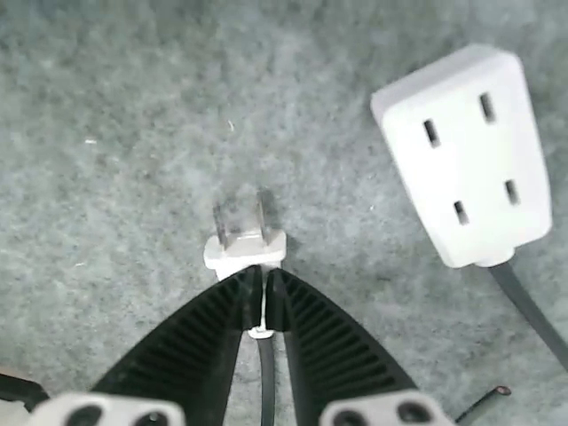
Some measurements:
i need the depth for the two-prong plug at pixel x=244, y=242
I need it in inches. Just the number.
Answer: 4.7
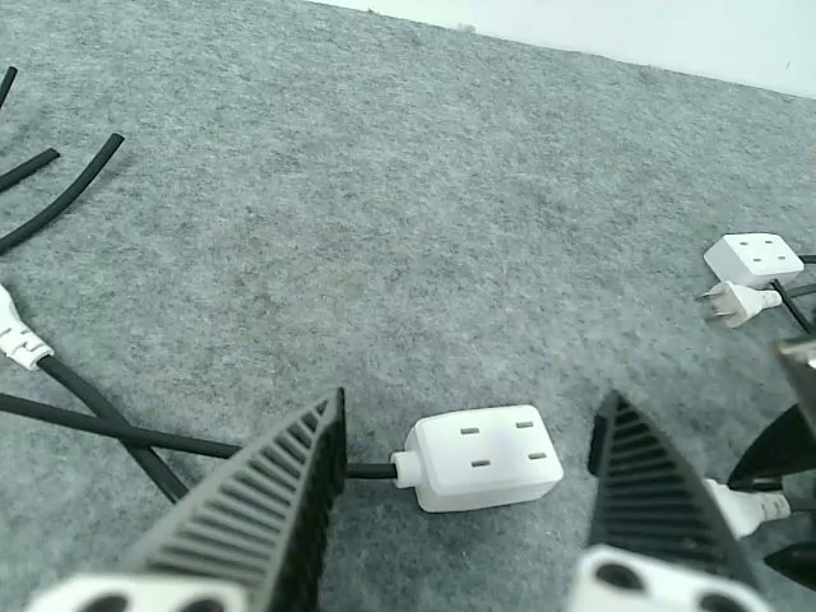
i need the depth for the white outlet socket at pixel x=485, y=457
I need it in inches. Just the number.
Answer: 7.5
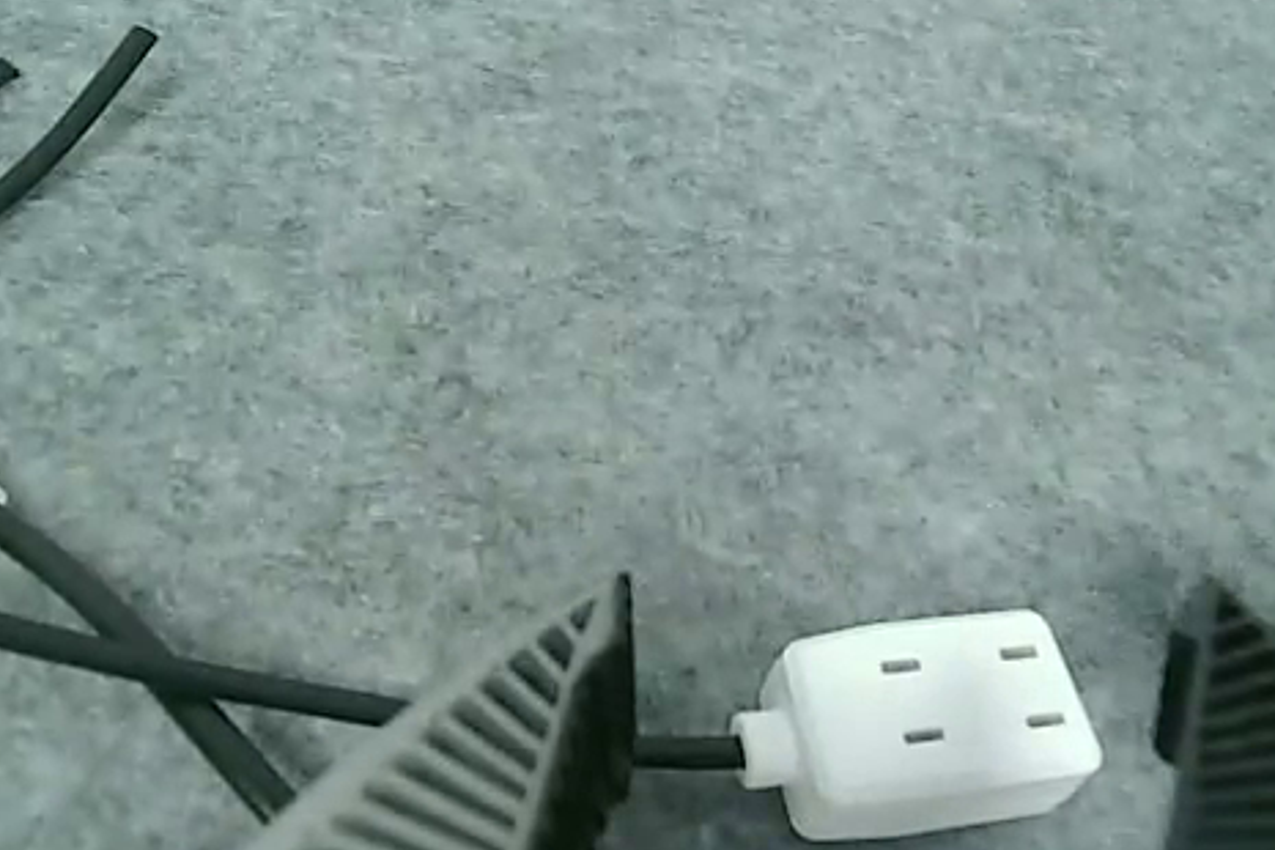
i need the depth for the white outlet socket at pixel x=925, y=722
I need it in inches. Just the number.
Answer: 7.5
